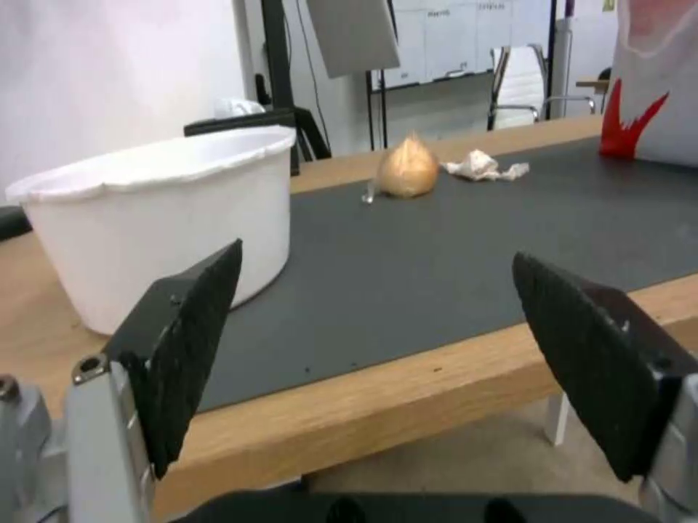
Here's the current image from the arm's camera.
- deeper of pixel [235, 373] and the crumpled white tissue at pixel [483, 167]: The crumpled white tissue at pixel [483, 167]
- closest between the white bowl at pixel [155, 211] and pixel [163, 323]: Pixel [163, 323]
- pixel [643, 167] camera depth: 47.4 centimetres
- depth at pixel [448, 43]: 278.7 centimetres
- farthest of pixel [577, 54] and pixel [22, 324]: Pixel [577, 54]
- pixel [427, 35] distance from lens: 273.5 centimetres
